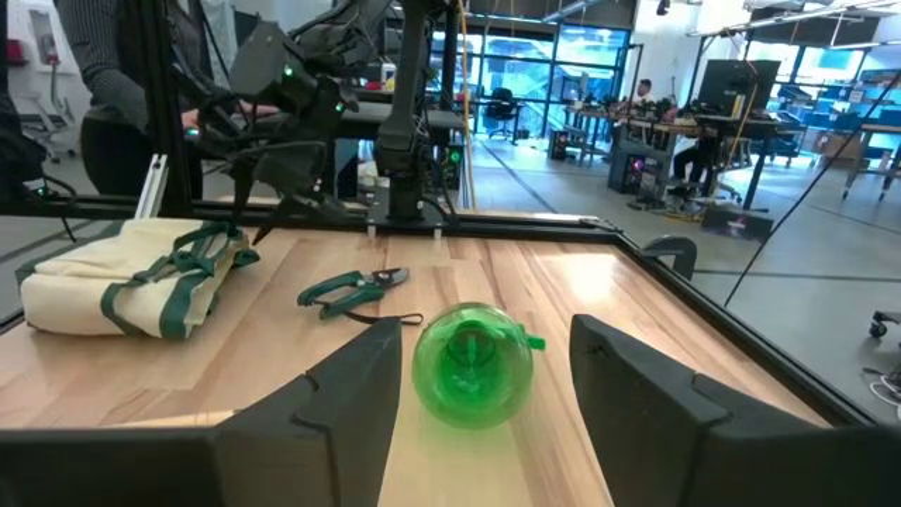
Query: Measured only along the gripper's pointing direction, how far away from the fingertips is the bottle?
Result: 204 millimeters
